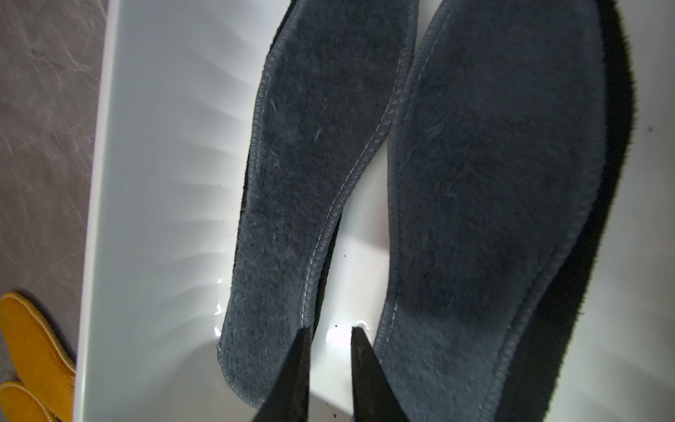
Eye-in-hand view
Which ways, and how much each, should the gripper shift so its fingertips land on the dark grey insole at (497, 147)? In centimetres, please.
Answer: right by 7.6 / up by 6.2 / forward by 4.7
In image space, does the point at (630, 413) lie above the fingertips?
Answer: no
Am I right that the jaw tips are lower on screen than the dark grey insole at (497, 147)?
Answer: yes
